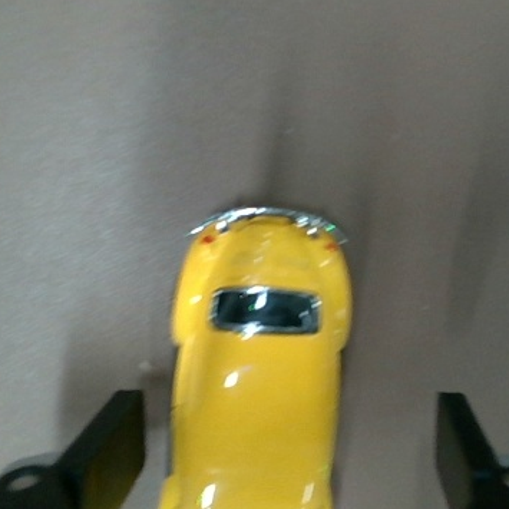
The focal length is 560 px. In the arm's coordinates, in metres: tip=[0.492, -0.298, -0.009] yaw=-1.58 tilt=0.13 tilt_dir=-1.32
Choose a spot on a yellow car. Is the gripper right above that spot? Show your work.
Yellow car: at (254, 400)
Going straight down, the gripper lands at: (292, 409)
Gap right in the picture ~ -0.011 m
Gap up in the picture ~ 0.019 m
Picture right, in the arm's axes = (cos(yaw), sin(yaw)) = (cos(-1.58), sin(-1.58)) = (-0.009, -1.000)
Picture up, in the arm's axes = (-sin(yaw), cos(yaw)) = (1.000, -0.009)
Move = gap right * picture right + gap up * picture up = -0.011 * (-0.009, -1.000) + 0.019 * (1.000, -0.009) = (0.019, 0.011) m
Target = tip + move = (0.492, -0.298) + (0.019, 0.011) = (0.511, -0.287) m
Distance to move = sqrt(0.019**2 + 0.011**2) = 0.022 m
Lined up (within 0.02 m)? 0.022 >= 0.02, so no
